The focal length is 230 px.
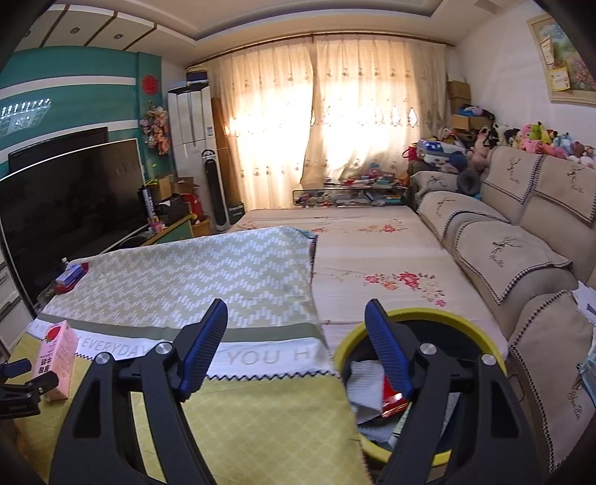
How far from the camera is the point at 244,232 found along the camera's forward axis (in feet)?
1.521

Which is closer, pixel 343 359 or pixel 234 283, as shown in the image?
pixel 343 359

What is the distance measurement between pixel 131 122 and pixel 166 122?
1.456 feet

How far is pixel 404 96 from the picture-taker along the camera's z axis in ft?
6.920

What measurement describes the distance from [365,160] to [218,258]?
263.4 centimetres

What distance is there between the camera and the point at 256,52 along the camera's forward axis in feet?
6.993

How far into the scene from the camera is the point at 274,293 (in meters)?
0.317

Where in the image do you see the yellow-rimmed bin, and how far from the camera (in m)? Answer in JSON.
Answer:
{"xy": [428, 317], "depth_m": 0.292}

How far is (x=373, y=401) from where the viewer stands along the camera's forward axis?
24.3 centimetres

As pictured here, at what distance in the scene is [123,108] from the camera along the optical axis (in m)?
1.543

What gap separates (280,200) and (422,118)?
216.5 cm

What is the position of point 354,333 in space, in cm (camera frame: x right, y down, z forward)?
(7.9, 12.0, 28.7)

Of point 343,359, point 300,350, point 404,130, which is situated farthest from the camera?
point 404,130

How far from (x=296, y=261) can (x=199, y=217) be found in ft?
7.674

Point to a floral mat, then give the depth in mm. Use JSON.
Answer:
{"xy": [373, 254], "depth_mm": 1455}

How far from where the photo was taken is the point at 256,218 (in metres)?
2.514

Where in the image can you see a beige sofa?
[513, 254]

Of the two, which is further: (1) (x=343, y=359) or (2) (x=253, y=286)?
(2) (x=253, y=286)

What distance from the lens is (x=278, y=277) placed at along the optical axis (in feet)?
1.128

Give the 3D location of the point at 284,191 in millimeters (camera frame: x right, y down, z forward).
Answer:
(-141, -685, 2934)
